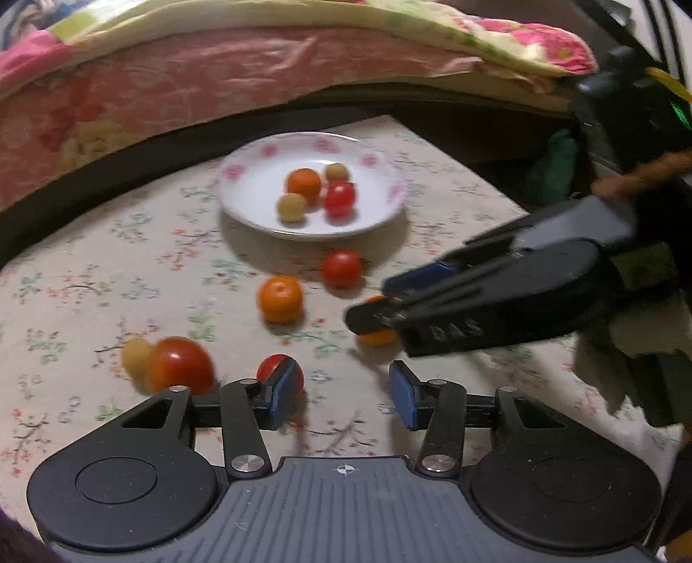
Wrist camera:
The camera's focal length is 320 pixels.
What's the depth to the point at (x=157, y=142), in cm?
The camera is 28.7 cm from the point at (x=157, y=142).
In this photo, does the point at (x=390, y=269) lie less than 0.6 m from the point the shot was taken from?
Yes.
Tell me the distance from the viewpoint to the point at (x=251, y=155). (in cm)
31.3 cm or so.
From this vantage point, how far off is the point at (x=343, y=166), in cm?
That's 30.8 cm.
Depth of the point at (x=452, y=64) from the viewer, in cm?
Approximately 43.2 cm.
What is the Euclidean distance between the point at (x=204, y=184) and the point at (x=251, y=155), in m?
About 0.060 m apart.
